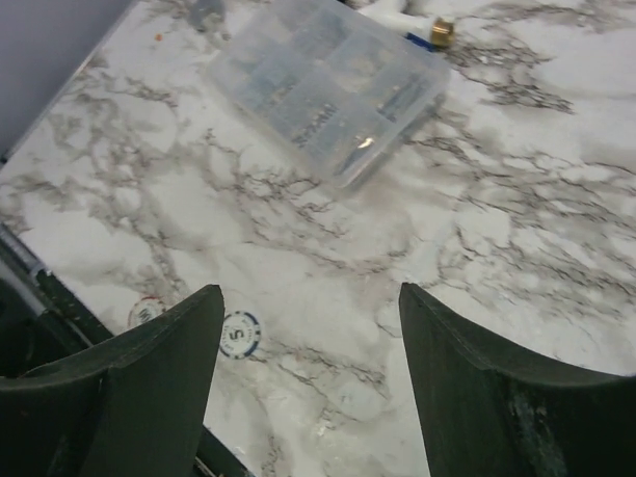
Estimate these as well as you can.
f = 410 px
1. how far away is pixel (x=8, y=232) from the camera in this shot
48.3cm
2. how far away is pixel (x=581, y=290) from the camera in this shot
27.9cm
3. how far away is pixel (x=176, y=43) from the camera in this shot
49.9cm
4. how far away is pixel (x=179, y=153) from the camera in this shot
43.8cm
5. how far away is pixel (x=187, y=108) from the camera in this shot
45.6cm
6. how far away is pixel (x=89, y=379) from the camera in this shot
7.0cm
